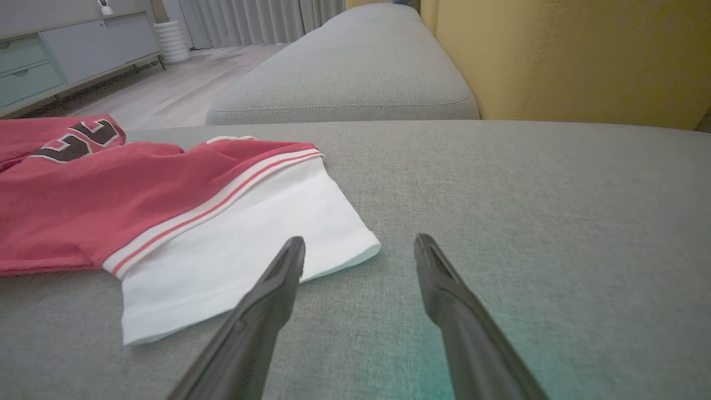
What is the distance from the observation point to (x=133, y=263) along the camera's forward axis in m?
0.153

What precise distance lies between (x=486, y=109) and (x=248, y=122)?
0.458 meters

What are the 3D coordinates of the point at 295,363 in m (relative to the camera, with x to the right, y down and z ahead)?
(-0.026, 0.061, 0.117)

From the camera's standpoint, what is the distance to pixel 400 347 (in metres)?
0.119

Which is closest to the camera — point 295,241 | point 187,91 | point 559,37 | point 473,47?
point 295,241

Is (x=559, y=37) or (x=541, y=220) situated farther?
(x=559, y=37)

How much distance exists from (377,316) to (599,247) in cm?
13.4

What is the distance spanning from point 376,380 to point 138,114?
84.15 inches

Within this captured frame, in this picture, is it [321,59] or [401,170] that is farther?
[321,59]

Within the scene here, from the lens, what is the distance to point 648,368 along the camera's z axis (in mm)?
106

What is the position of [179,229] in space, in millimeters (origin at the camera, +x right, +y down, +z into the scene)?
(-112, 4, 173)

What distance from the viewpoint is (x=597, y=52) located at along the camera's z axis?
13.64 inches

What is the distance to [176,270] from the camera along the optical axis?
0.153m

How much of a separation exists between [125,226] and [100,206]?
1.12 inches

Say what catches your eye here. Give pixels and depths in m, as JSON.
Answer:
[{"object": "white sleeve", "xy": [239, 244], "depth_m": 0.166}]

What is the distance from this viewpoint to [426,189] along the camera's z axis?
0.648 feet

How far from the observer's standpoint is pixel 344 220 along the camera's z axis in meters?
0.172

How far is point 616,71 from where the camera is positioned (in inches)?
14.01
